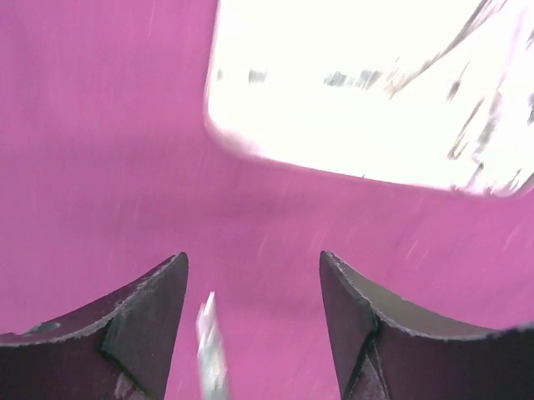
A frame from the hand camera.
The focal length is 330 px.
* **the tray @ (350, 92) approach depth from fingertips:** 12.1 centimeters
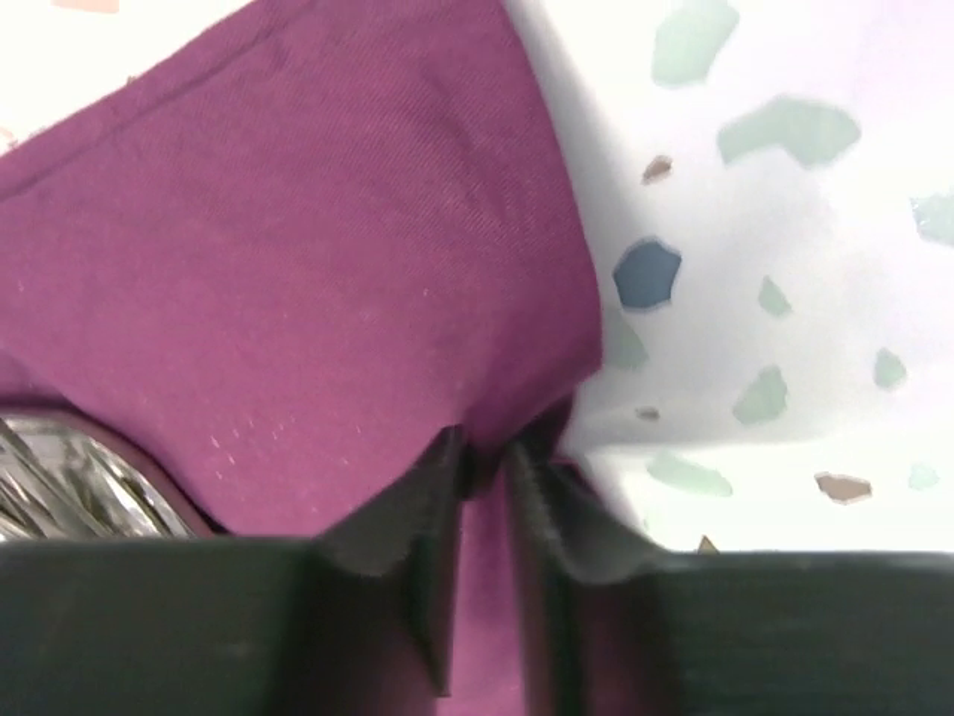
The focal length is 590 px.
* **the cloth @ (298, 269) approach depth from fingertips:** 1.9 centimeters
